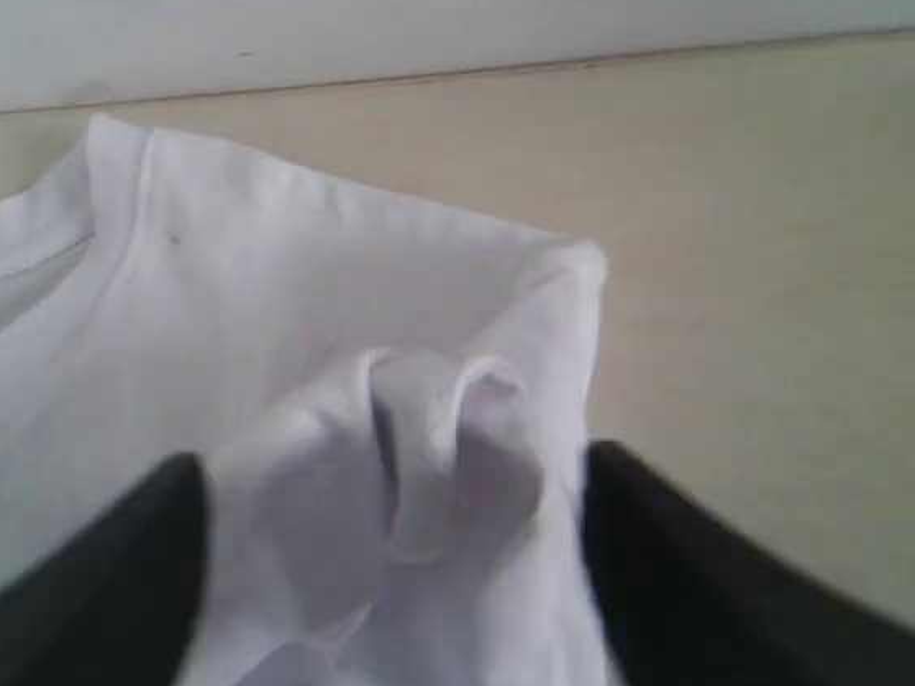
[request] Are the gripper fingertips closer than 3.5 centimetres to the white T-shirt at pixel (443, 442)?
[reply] Yes.
